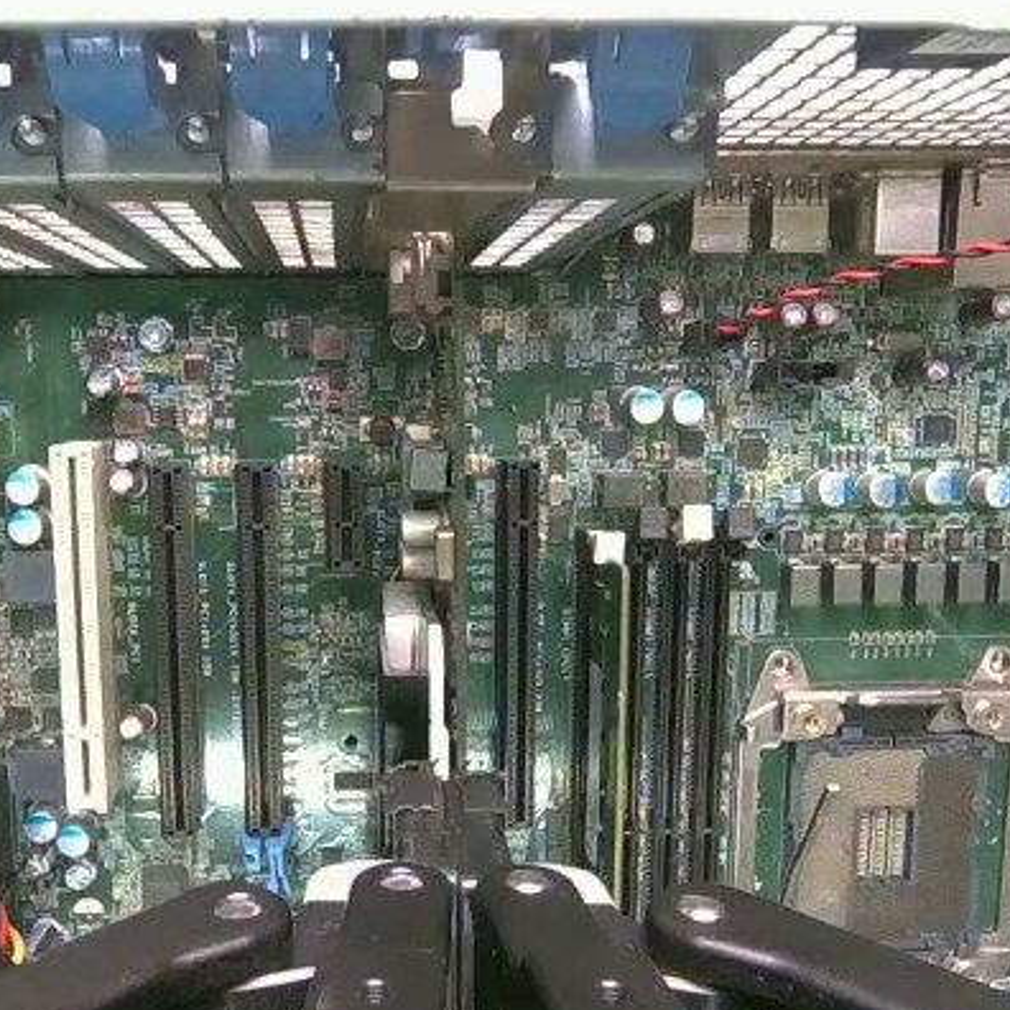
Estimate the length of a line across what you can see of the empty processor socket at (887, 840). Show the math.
Physical size ≈ 4.2 cm
Edges: (813, 833), (971, 849)
Size in pixels = √((971 - 813)² + (849 - 833)²) = 159 px
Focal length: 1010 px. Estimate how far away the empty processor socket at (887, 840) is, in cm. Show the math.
Depth = focal length · physical size / size in pixels = 1010 · 4.2 / 159 = 26.7 cm
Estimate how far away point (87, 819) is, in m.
0.246
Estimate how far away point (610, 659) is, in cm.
24.3
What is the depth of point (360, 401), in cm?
23.8
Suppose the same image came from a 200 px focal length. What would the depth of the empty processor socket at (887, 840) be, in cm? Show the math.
Depth = focal length · physical size / size in pixels = 200 · 4.2 / 159 = 5.3 cm
